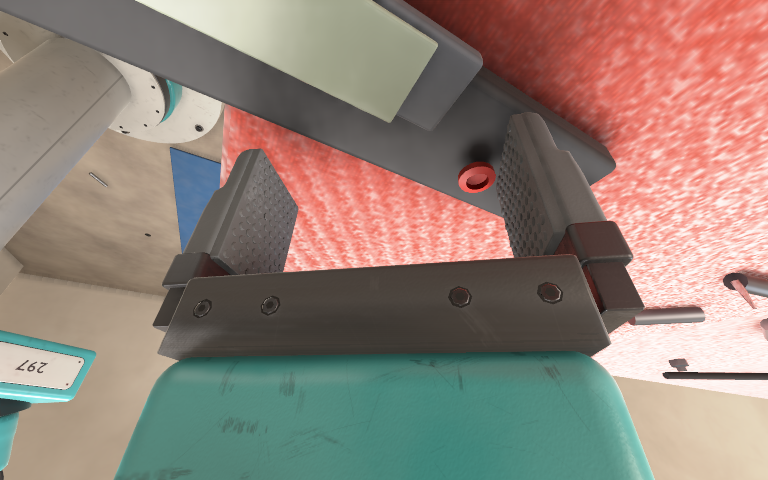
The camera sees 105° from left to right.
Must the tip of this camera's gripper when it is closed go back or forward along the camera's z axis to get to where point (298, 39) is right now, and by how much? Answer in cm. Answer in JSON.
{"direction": "back", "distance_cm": 4.1}

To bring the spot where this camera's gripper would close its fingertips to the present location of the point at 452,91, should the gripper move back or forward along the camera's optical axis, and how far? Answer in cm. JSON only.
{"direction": "back", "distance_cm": 2.6}

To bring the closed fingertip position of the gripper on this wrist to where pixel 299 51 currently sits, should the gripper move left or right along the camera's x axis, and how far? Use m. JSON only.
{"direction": "left", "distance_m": 0.026}

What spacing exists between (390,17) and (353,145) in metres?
0.055

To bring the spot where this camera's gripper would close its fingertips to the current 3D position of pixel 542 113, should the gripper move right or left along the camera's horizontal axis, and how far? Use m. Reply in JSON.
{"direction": "right", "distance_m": 0.065}

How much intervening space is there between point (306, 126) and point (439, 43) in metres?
0.060

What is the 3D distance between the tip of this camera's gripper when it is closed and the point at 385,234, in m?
0.093

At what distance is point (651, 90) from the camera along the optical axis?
0.419 feet

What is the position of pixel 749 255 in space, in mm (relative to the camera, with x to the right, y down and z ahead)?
(292, 12, 237)

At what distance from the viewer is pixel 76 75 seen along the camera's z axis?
0.633m

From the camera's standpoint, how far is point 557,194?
0.081 m

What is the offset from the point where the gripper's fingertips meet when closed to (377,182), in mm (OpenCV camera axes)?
(-5, -3, 46)

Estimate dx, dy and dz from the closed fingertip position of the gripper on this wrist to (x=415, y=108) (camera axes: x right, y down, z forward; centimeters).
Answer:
(1.0, -1.7, -2.0)

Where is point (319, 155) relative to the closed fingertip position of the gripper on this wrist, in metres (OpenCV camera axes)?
(-0.035, -0.015, 0.030)

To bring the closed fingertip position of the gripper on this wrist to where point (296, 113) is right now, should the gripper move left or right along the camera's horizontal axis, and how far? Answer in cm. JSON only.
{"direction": "left", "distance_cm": 3.6}

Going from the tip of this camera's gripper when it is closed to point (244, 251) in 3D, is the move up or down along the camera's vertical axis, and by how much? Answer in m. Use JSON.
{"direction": "down", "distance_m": 0.034}

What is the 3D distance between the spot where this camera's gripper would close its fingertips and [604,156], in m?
0.102

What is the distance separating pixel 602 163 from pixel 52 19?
213 mm

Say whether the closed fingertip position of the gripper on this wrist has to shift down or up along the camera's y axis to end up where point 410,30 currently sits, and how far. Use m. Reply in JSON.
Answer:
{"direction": "up", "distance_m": 0.029}

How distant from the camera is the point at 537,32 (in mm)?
110
